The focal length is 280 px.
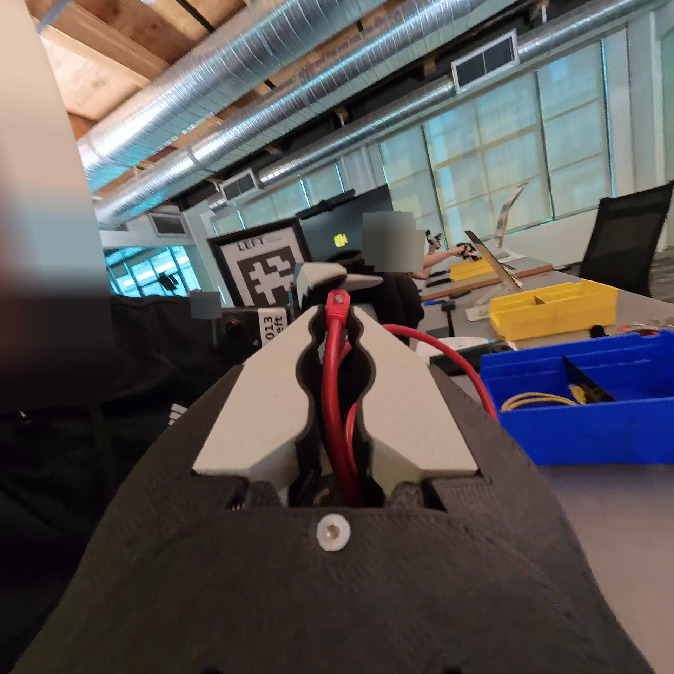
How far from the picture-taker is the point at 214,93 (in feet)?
8.24

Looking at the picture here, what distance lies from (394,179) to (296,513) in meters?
5.55

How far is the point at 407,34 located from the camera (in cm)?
248.2

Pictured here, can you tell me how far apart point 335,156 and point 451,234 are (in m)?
2.26

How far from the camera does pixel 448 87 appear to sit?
3571 mm

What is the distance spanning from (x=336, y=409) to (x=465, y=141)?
5558mm

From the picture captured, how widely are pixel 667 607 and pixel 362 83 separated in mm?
3830

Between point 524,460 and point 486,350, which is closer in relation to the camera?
point 524,460

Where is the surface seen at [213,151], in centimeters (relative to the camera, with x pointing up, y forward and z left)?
(219.4, 333.8, 145.7)

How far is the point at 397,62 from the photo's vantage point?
2.73 metres

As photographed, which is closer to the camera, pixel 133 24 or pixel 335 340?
pixel 335 340

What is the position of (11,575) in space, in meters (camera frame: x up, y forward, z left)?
(-0.172, 0.205, 0.235)

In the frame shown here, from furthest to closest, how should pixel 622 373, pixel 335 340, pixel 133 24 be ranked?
pixel 133 24, pixel 622 373, pixel 335 340

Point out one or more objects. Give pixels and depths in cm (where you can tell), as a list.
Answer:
- red ethernet cord (334,383)
- blue bin (583,430): 37.0 cm
- yellow cable (535,398)
- grey table (601,529): 31.3 cm

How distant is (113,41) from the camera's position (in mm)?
2335

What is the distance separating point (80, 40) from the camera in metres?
2.09

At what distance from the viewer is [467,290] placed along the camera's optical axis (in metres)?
1.73

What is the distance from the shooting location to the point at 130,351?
13.73 inches
